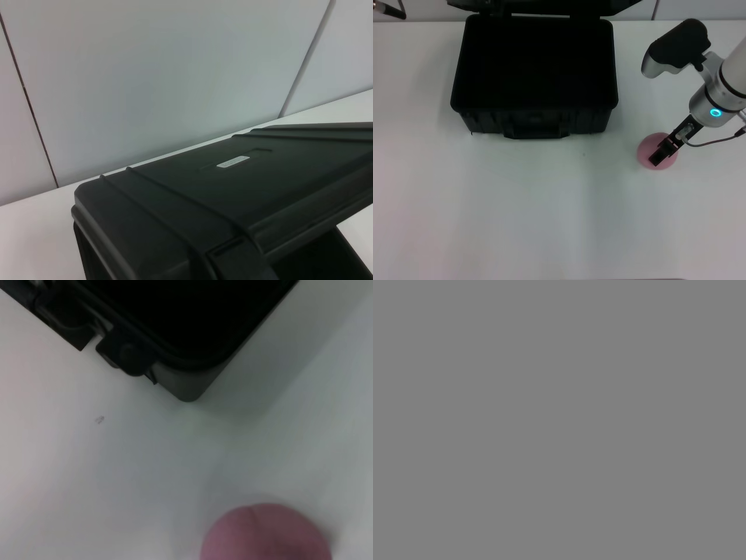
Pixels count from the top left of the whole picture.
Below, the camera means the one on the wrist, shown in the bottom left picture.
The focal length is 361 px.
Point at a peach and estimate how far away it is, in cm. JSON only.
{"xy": [265, 536], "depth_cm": 19.7}
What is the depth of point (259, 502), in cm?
21.5
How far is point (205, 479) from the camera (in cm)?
21.6
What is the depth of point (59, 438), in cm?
21.7
